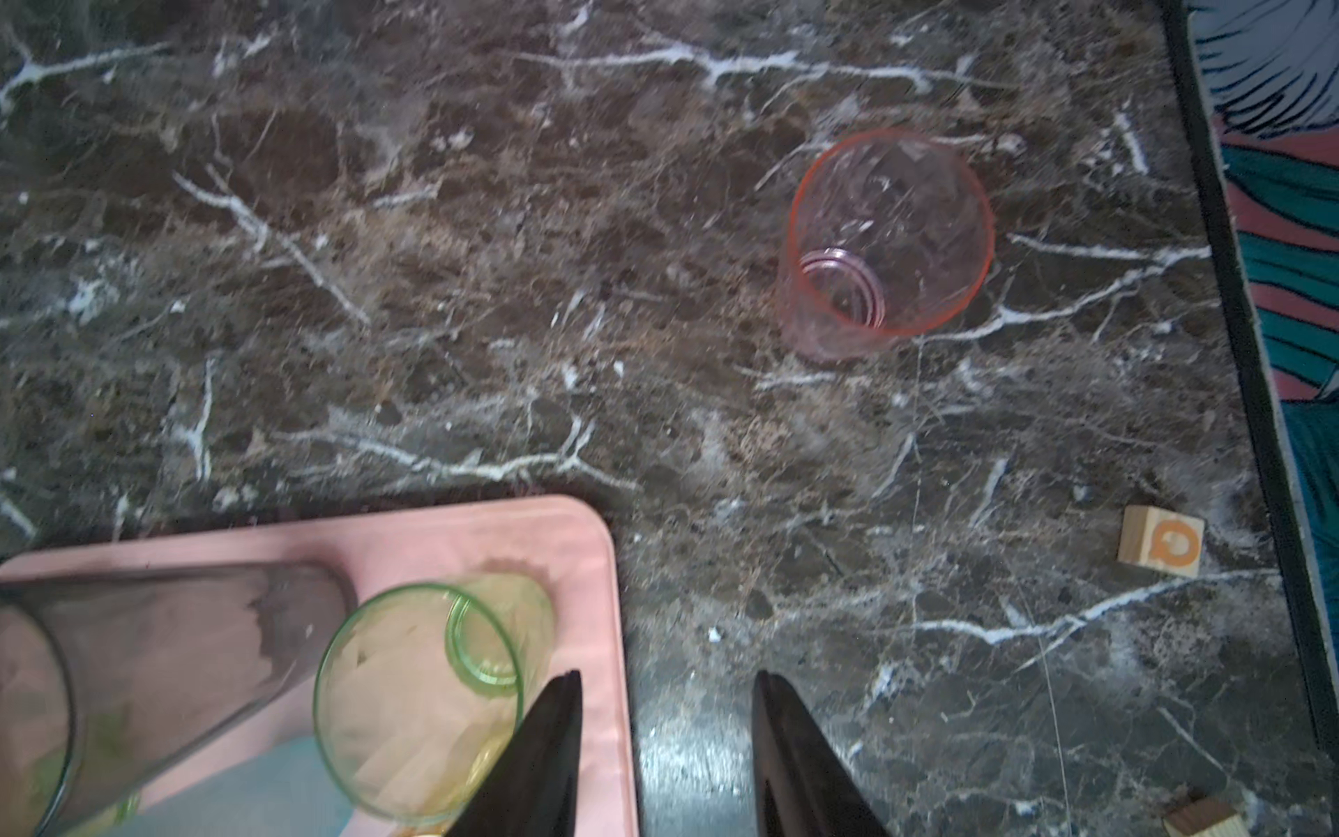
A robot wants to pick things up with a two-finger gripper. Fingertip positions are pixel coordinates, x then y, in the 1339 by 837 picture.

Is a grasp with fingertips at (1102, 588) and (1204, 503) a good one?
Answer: Yes

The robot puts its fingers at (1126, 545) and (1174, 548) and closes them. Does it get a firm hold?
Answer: No

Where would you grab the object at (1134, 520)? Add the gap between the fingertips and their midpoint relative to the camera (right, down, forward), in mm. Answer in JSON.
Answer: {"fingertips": [[1073, 552], [1225, 522]], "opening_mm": 85, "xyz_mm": [272, 55, 263]}

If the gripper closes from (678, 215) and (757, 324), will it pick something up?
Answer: No

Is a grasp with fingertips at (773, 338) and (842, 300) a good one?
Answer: Yes

